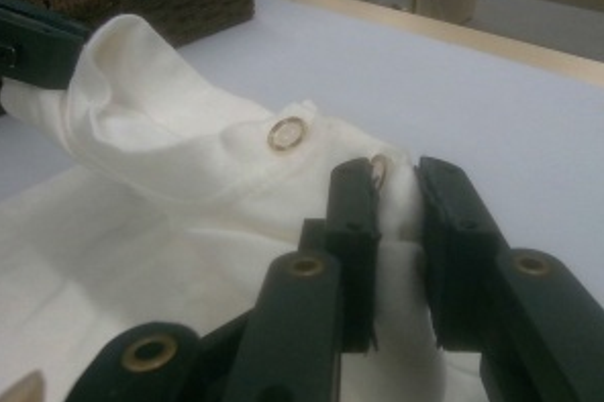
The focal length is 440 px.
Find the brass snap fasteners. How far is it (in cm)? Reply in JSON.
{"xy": [286, 133], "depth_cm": 14.4}
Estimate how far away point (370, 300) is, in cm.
7.6
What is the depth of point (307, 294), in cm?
6.3
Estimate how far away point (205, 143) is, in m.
0.150
